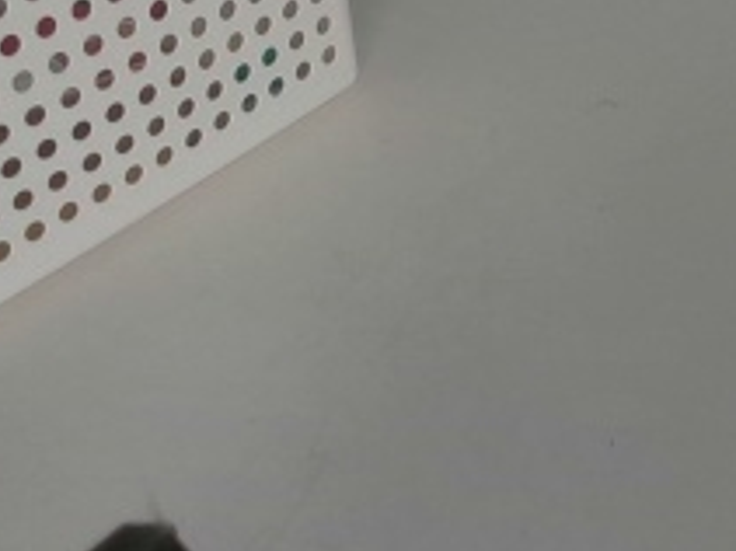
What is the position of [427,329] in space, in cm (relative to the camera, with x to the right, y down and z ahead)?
(2.3, 2.1, 62.0)

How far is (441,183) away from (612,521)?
21.0 centimetres

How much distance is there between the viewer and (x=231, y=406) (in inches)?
23.93

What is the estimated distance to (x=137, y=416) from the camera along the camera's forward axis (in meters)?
0.615

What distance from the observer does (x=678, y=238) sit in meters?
0.628

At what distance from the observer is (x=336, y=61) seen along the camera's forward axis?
71.8cm

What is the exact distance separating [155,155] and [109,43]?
0.210 feet

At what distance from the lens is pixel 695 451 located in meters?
0.542

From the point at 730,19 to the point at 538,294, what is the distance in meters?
0.211

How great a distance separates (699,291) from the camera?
0.602m

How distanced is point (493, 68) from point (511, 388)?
0.717ft

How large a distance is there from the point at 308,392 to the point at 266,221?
113 millimetres

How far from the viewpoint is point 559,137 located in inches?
27.50

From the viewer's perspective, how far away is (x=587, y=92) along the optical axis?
2.363 ft

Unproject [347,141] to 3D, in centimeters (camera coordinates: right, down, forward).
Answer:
(-1.0, -6.2, 72.9)

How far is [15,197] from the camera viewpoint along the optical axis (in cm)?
62.7

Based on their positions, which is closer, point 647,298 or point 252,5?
point 647,298

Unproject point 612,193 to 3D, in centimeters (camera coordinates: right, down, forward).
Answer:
(10.3, -3.5, 66.1)

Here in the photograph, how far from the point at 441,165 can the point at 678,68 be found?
4.84 inches
